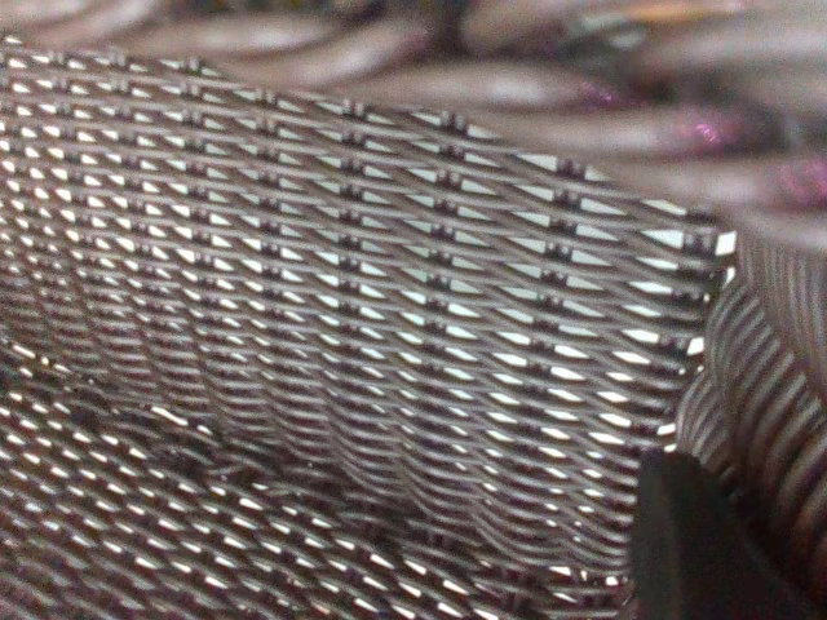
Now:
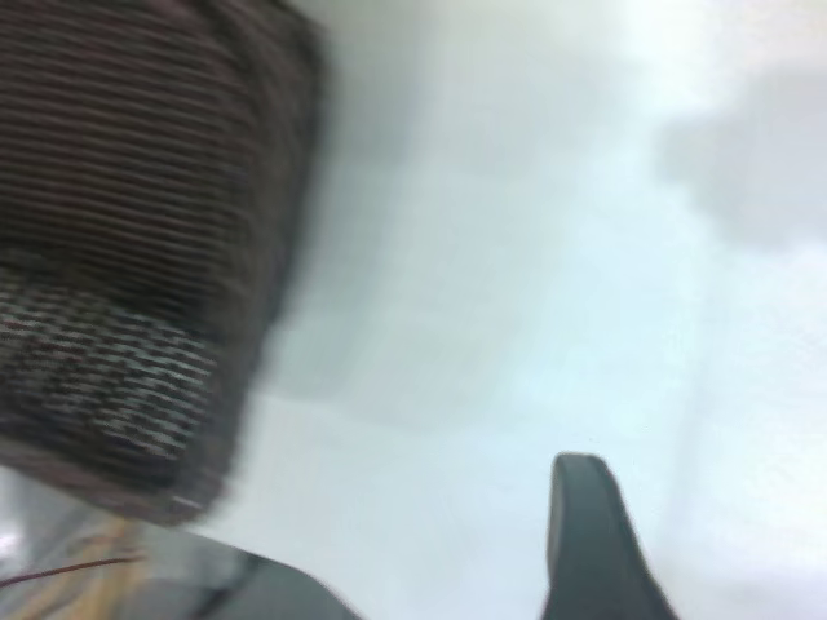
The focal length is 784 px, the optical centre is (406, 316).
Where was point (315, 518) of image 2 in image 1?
out of view
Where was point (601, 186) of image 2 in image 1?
out of view
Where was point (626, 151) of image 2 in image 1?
out of view
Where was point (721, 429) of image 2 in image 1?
out of view
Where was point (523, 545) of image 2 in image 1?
out of view
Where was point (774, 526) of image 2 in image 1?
out of view
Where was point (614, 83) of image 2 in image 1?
out of view
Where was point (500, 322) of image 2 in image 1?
out of view
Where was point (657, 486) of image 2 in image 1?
out of view
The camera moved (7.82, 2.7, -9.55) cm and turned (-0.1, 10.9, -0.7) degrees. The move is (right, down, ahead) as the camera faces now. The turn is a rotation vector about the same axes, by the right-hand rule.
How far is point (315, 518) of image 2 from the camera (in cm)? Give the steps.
Match in image 1: out of view, so can't triangulate
Depth: about 39.2 cm
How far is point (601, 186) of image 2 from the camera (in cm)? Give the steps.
Match in image 1: out of view, so can't triangulate
Depth: about 27.9 cm
